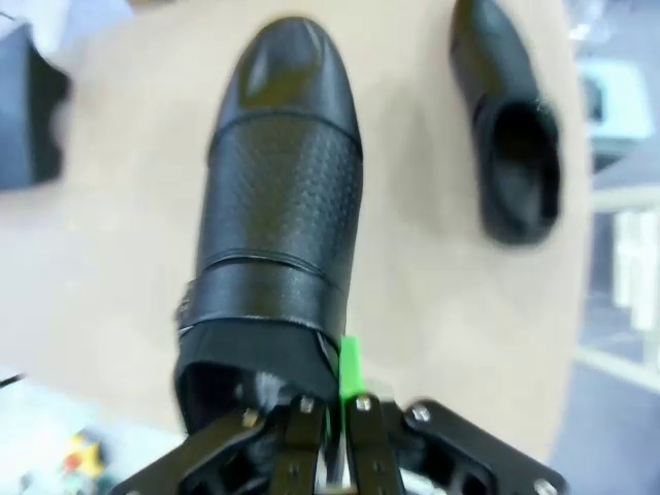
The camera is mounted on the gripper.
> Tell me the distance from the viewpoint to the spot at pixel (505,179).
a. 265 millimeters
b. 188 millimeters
a.
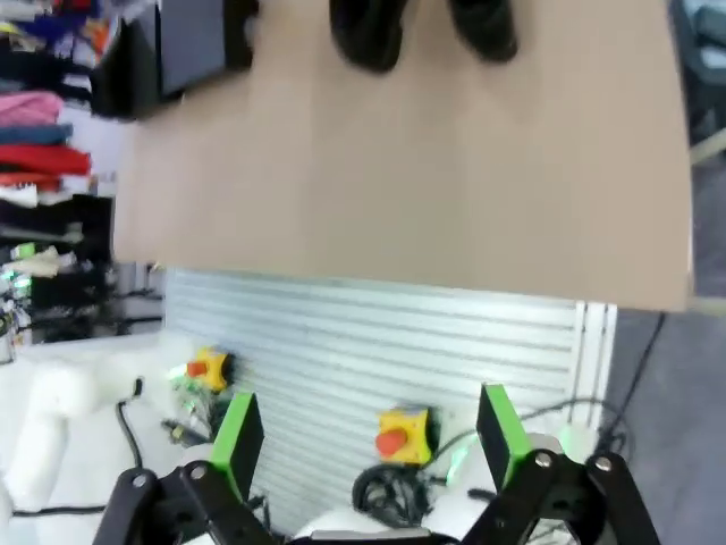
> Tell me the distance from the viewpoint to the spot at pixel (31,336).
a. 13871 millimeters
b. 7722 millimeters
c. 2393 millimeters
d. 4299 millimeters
c.
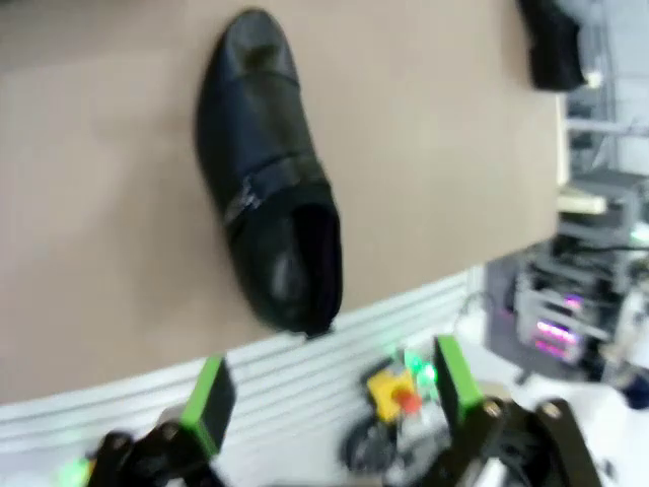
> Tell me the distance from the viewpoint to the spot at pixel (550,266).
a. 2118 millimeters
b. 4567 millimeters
a.
